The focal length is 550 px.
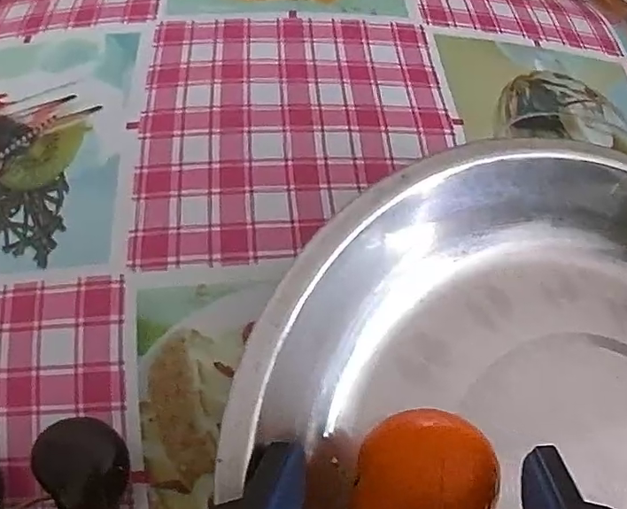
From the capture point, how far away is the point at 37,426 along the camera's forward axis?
0.138 m

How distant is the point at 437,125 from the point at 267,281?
0.314 feet

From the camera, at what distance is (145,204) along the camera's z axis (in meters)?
0.178

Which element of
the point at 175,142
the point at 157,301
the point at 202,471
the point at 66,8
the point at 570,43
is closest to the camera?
the point at 202,471

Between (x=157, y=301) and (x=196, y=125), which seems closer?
(x=157, y=301)

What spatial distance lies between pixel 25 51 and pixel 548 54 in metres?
0.247

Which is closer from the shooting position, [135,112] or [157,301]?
[157,301]

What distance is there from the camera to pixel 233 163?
0.189 meters

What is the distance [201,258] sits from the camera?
169mm

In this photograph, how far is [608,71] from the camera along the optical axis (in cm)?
24.7

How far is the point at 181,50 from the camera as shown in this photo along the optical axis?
214mm

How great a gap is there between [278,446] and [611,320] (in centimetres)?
13.0

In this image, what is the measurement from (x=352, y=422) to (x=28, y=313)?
0.345 ft

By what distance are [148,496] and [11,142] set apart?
5.50 inches

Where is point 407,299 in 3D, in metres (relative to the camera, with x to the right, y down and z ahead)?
(0.029, 0.014, 0.163)

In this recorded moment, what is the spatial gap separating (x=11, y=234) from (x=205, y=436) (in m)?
0.097

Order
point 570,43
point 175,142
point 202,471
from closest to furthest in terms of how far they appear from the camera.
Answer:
1. point 202,471
2. point 175,142
3. point 570,43

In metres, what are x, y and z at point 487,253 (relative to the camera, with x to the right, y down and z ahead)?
(0.057, -0.001, 0.174)

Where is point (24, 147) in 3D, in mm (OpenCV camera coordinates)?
(-111, -42, 184)

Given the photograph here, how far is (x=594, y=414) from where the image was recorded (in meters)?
0.156

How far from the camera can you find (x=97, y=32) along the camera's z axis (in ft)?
0.705

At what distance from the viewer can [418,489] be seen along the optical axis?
10.9cm

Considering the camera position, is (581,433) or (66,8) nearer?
(581,433)
